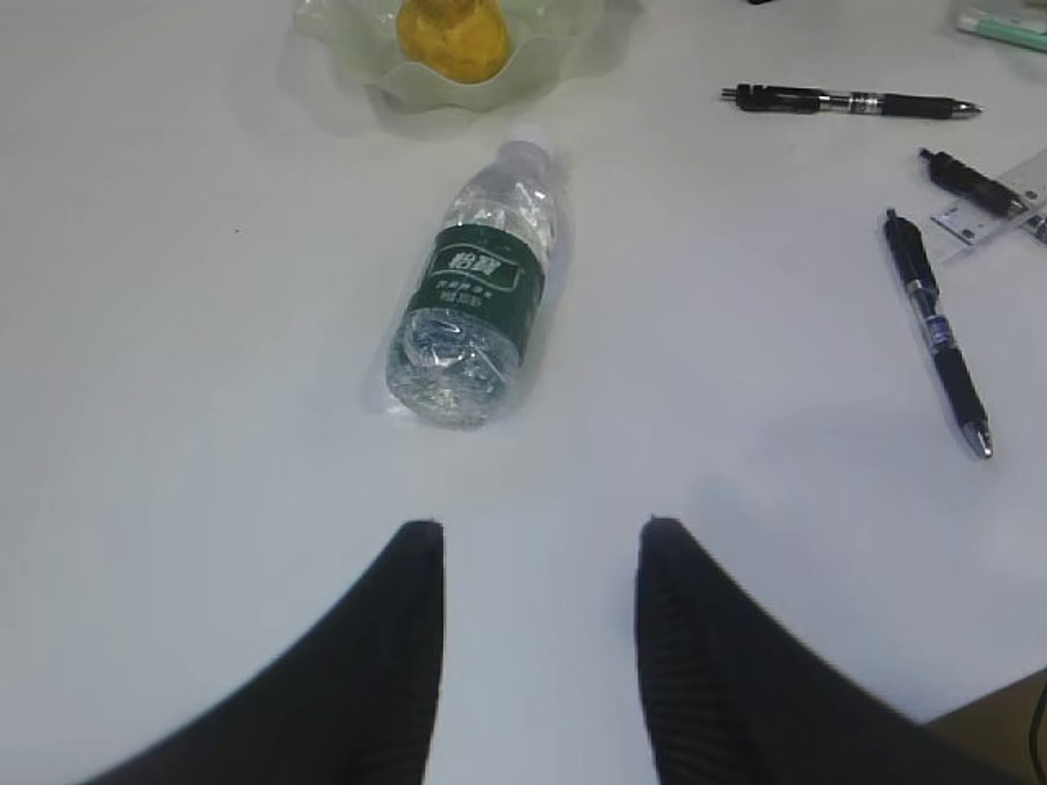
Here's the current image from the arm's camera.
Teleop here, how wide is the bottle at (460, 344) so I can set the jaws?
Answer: 5.8 cm wide.
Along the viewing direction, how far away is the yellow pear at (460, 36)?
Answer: Its depth is about 49.8 cm.
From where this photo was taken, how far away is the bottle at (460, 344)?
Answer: The depth is 36.2 cm.
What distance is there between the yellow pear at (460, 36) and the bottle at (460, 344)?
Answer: Roughly 23.6 cm.
